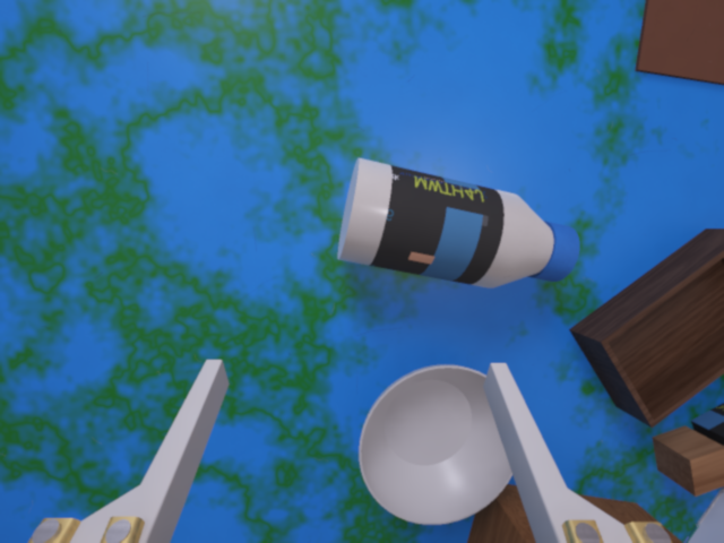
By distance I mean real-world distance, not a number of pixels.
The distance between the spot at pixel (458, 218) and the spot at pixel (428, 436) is 13.2 cm.
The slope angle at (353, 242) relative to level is 38 degrees.
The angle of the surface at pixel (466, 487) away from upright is 35 degrees.
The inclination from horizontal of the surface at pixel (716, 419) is 90 degrees.
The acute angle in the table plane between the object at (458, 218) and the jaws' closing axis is 10 degrees.
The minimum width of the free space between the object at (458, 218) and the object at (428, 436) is 4.2 cm.
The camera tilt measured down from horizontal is 81 degrees.
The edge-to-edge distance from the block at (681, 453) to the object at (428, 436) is 11.3 cm.
